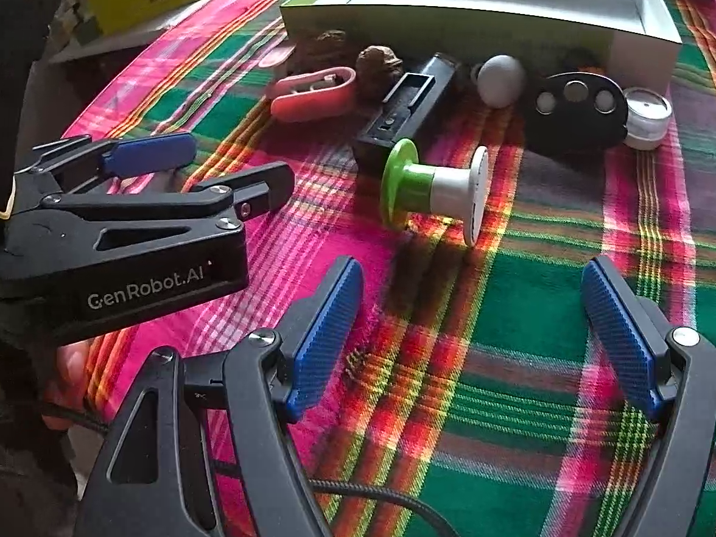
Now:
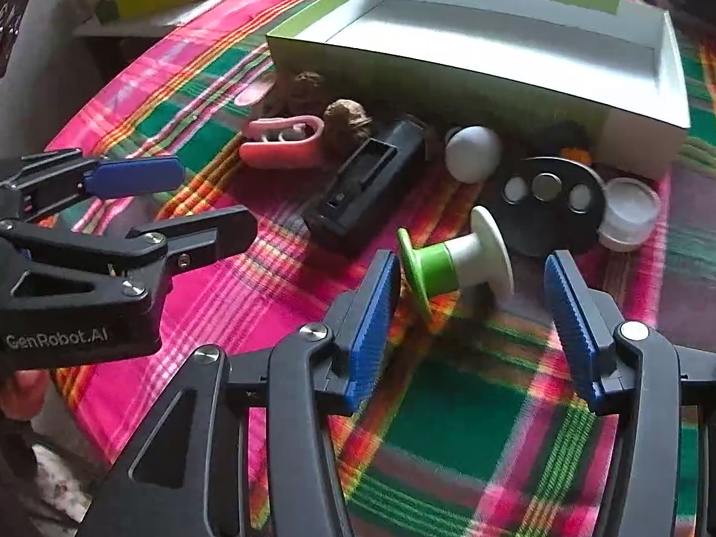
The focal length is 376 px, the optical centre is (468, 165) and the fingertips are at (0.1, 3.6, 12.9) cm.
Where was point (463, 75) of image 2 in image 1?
[479, 17]
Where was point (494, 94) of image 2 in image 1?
[508, 34]
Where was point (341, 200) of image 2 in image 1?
[392, 123]
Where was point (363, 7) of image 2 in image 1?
out of view
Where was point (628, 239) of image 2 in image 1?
[650, 136]
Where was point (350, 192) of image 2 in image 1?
[400, 116]
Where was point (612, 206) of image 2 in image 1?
[633, 107]
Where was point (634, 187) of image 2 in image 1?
[647, 93]
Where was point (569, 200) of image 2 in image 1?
[596, 102]
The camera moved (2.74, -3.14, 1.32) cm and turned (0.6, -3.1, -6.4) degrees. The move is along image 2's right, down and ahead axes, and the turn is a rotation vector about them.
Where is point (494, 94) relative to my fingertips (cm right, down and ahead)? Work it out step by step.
Match in image 1: (508, 34)
Lens distortion: too large to triangulate
Depth by eye ≈ 17.0 cm
Right of the camera = (x - centre x) * depth / focal length = (494 - 468) * 17.0 / 376 = 1.2 cm
Down from the camera = (y - centre y) * depth / focal length = (94 - 165) * 17.0 / 376 = -3.2 cm
Offset = (right, down, depth) - fingertips = (1.2, -3.2, 17.0) - (0.1, 3.6, 12.9) = (1.1, -6.8, 4.1) cm
Between the fingers? no
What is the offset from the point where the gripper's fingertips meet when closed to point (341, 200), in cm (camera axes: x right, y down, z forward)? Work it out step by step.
Match in image 1: (392, 123)
Lens distortion: small
Corrected for the turn = (392, 123) rotated by (-0.6, 3.1, 6.4) degrees = (418, 120)
Parallax in y = 120 - 200 = -80 px
Pixels from centre = 120 - 165 = -45 px
Depth = (focal length * move down - pixels from centre * move ahead) / parallax = (376 * (-3.14) - (-45) * 1.32) / (-80) = (-1180.64 - (-59.4)) / (-80) = -1121.24 / (-80) = 14.0 cm
Right of the camera ≈ -5.0 cm
Down from the camera ≈ 1.4 cm
Offset = (right, down, depth) - fingertips = (-5.0, 1.4, 14.0) - (0.1, 3.6, 12.9) = (-5.1, -2.2, 1.1) cm
Between the fingers? no
